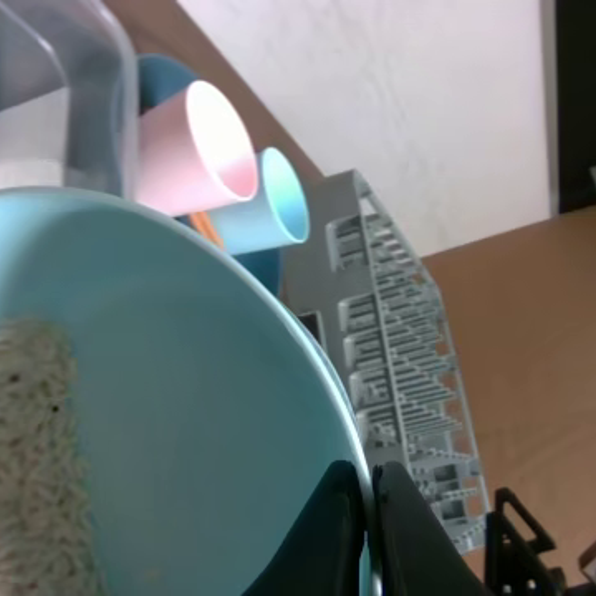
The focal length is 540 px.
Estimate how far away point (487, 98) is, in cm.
76.6
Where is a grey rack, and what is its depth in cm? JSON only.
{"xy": [361, 288], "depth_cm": 57.5}
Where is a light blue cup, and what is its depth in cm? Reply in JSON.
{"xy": [259, 224], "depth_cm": 39.3}
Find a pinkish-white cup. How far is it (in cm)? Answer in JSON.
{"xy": [196, 146], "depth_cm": 30.4}
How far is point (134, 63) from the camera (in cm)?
24.6
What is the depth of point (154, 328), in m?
0.13
